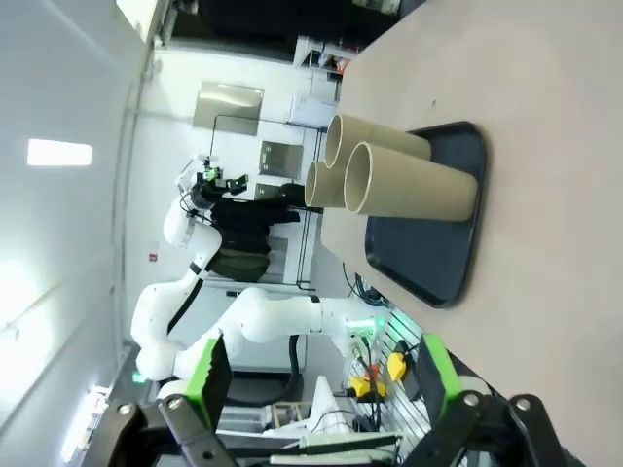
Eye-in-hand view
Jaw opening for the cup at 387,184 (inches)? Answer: 2.8 in
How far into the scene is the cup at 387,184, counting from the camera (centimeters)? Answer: 37.5 cm
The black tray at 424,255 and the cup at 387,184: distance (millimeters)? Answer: 201 mm
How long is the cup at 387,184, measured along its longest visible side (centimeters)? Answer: 16.9 cm
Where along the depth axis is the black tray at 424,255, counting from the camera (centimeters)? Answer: 53.4 cm
